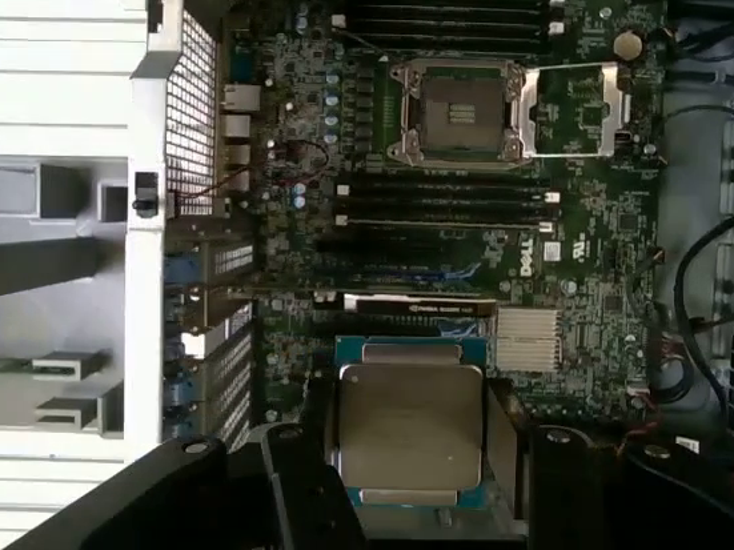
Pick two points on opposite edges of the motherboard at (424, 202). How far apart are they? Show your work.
Physical span ~ 30.2 cm
Edge pixels: (229, 201), (655, 205)
Apparent span = sqrt((655 - 229)**2 + (205 - 201)**2) = 426 px
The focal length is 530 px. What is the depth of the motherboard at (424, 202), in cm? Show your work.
Distance = focal length * physical span / apparent span = 530 * 30.2 / 426 = 37.6 cm
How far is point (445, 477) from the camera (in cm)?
15.8
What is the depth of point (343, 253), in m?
0.38
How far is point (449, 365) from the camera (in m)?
0.16
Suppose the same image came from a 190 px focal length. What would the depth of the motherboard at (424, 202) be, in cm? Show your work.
Distance = focal length * physical span / apparent span = 190 * 30.2 / 426 = 13.5 cm
